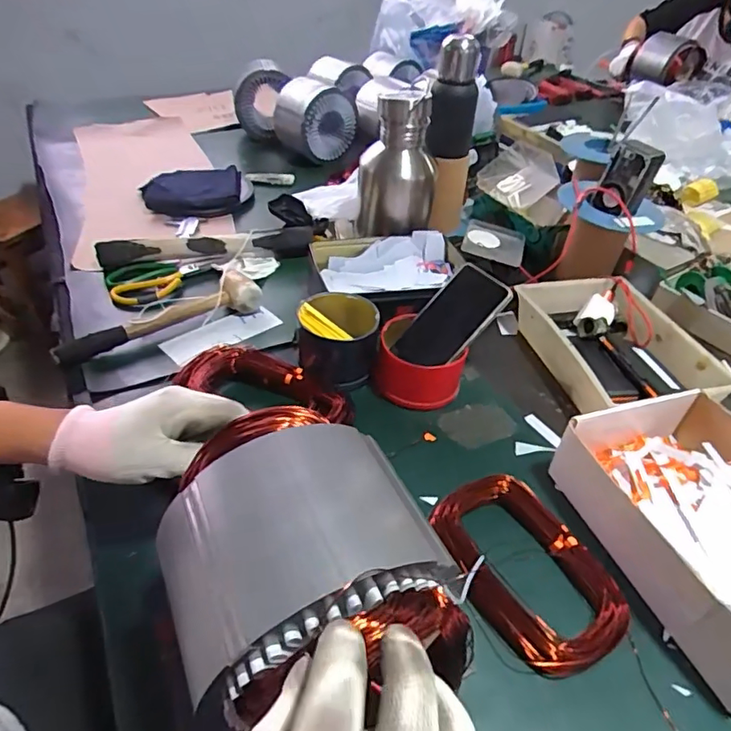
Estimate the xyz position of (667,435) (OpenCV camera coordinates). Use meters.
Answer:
(0.334, 0.077, 0.583)

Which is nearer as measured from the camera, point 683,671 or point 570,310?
point 683,671

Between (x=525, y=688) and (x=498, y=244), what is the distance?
26.14 inches

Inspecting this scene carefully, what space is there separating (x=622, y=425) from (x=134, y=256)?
28.33 inches

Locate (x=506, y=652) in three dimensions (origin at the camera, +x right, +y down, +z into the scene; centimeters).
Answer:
(11.1, 22.6, 41.6)

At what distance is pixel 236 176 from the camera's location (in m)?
1.089

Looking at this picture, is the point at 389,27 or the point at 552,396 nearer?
the point at 552,396

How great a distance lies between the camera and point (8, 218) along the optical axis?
5.587 ft

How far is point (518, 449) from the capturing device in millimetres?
595

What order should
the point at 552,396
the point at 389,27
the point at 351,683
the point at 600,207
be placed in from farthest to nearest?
1. the point at 389,27
2. the point at 600,207
3. the point at 552,396
4. the point at 351,683

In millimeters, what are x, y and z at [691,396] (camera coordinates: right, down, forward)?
(349, 33, 565)

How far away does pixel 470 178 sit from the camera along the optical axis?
3.644ft

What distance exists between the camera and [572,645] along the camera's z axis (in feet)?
1.343

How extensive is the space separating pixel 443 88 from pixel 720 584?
758 mm

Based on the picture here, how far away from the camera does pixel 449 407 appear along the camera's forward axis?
63.2cm

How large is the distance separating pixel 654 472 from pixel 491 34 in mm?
1381

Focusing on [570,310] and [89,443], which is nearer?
[89,443]

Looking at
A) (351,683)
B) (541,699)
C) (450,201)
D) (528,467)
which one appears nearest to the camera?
(351,683)

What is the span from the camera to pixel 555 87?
6.027ft

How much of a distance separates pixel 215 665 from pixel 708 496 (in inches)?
18.64

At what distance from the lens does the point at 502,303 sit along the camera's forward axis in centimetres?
60.6

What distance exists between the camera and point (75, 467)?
40.0 cm

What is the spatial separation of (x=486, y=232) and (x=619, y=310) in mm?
258
